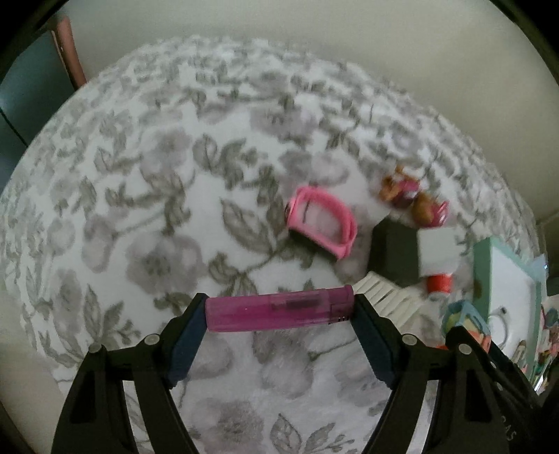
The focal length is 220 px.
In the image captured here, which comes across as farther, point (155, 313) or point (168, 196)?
point (168, 196)

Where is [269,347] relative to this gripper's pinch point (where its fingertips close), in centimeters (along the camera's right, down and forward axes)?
(-0.7, 4.4, 1.3)

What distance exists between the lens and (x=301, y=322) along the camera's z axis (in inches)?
4.06

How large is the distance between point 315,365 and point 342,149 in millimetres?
209

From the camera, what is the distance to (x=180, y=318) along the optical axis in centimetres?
8.5

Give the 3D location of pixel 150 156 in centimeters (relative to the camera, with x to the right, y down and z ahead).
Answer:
(-13.7, -9.0, 18.7)

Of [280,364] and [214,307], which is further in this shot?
[280,364]

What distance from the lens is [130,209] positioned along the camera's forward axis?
167 millimetres

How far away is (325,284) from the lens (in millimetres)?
164

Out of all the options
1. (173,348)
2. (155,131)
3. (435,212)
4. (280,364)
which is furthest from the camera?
(155,131)

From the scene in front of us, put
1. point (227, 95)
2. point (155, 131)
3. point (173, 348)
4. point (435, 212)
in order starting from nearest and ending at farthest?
point (173, 348) < point (435, 212) < point (155, 131) < point (227, 95)

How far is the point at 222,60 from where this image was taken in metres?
0.267

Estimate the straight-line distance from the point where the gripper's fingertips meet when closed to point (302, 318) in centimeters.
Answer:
3.1

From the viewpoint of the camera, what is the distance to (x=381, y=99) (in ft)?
0.867

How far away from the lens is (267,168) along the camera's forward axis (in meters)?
0.193

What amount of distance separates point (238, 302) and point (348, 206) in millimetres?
134

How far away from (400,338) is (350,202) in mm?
141

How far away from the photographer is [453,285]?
174 millimetres

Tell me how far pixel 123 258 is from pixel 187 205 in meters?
0.077

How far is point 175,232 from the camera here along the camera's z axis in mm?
165

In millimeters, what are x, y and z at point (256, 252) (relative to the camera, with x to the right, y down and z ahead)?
(-17, 9, 166)

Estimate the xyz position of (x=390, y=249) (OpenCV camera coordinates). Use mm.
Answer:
(85, 7, 149)

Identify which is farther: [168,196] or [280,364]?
[168,196]

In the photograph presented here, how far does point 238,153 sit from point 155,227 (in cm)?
10.4

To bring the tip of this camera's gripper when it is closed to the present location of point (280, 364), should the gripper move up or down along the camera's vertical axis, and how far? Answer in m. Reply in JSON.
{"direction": "down", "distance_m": 0.057}

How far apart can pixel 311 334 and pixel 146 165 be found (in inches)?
8.79

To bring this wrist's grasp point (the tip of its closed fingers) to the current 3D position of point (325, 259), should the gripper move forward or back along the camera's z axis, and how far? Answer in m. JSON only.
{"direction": "forward", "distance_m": 0.039}
